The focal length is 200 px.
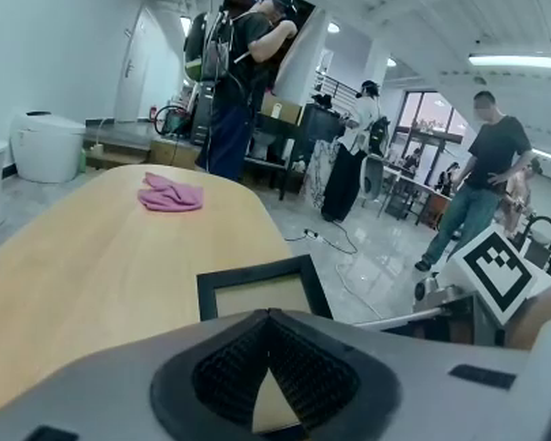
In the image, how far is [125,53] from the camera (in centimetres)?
207.3

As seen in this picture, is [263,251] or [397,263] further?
[397,263]

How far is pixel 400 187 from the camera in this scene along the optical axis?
3.52 m

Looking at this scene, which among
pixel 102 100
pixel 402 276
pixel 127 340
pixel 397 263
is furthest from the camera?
pixel 102 100

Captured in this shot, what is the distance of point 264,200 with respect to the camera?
6.899ft

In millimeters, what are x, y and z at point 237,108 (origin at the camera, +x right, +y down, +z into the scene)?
(-211, -633, 1051)

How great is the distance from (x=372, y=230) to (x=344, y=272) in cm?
128.4

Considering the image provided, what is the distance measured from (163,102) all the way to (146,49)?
7.220 feet

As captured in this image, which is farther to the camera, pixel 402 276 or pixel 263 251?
pixel 402 276

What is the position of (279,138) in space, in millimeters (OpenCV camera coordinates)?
(63, -1137, 2708)

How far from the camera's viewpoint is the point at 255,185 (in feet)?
8.35

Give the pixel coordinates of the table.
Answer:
(68,289)

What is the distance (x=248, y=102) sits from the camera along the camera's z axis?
105.8cm

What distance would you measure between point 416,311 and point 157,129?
3409mm

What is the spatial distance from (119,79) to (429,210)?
6.28 m

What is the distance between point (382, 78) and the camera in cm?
240.5

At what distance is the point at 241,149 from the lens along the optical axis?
1161mm

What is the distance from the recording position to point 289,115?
2.33m
